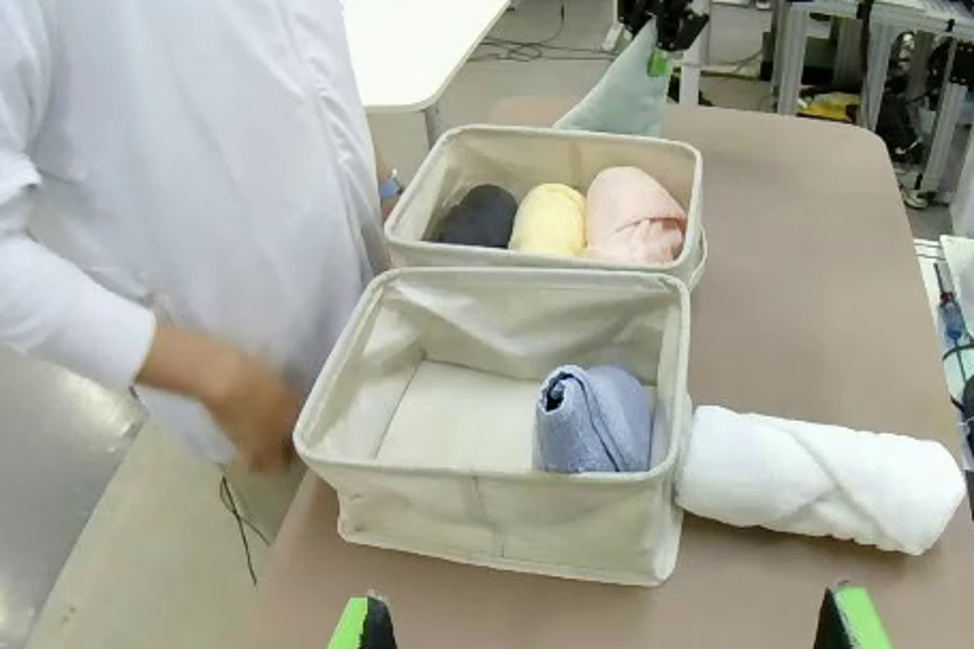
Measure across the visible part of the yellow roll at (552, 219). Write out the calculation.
Real span ≈ 7.3 cm
Endpoints: (515, 219), (586, 219)
Span in pixels = 586 − 515 = 71 px
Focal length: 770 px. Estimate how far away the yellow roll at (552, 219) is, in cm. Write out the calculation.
Depth = focal length × real span / span in pixels = 770 × 7.3 / 71 = 79.2 cm
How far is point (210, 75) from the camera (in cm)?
54.2
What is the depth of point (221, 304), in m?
0.651
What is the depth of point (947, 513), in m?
0.557
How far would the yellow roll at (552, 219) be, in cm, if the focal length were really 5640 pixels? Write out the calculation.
Depth = focal length × real span / span in pixels = 5640 × 7.3 / 71 = 579.9 cm
